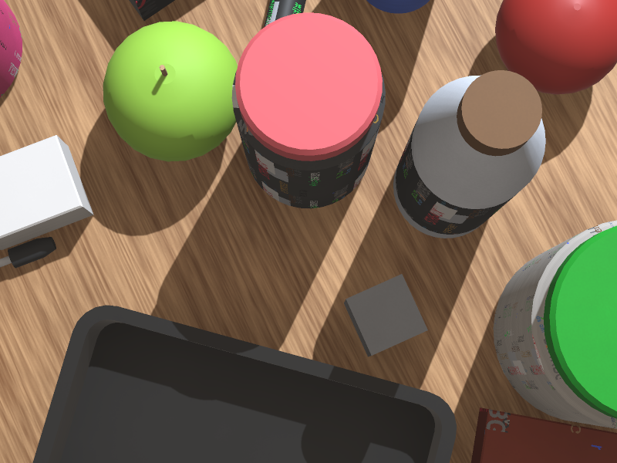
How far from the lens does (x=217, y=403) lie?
1.743ft

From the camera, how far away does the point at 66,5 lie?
0.563 m

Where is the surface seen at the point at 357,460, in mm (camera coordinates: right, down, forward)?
(25, 115, 528)

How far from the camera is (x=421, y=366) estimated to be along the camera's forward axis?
537 millimetres

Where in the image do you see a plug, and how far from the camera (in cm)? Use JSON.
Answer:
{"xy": [28, 251], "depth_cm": 53.4}

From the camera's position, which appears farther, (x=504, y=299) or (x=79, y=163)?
(x=79, y=163)

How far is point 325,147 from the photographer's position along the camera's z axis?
0.424 m

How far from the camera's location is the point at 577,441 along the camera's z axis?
1.657 ft

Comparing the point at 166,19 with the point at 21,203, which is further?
the point at 166,19

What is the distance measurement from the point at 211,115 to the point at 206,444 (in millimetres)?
164

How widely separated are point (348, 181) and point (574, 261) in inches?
4.78

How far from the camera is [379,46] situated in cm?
56.0

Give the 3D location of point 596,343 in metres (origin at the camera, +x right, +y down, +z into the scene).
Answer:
(0.116, 0.045, 0.423)

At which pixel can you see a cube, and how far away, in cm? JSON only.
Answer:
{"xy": [385, 315], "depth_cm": 51.0}

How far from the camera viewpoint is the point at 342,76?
1.403ft

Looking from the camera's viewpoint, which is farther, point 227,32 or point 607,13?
point 227,32

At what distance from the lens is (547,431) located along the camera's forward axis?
0.506 m

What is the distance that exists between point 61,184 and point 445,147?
0.669 feet

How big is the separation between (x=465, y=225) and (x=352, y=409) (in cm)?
11.0
